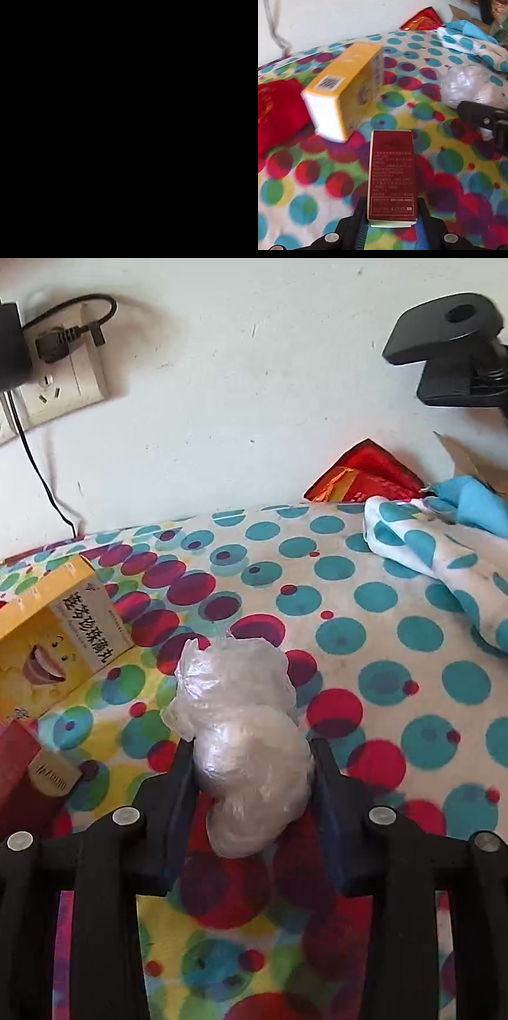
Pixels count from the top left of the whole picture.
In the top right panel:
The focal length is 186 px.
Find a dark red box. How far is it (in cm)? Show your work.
Pixel: (392, 175)
Endpoints: (368, 178), (416, 179)
Size in the image = sqrt((416 - 368)**2 + (179 - 178)**2) = 48 px
Physical size ~ 2.8 cm
Depth = focal length * physical size / size in the image = 186 * 2.8 / 48 = 10.8 cm
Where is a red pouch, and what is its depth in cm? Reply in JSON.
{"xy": [262, 116], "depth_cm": 12.2}
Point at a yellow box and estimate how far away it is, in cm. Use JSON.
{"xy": [345, 92], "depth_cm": 12.1}
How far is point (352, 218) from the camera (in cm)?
9.1
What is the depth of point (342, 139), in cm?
15.0
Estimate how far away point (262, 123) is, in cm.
12.2
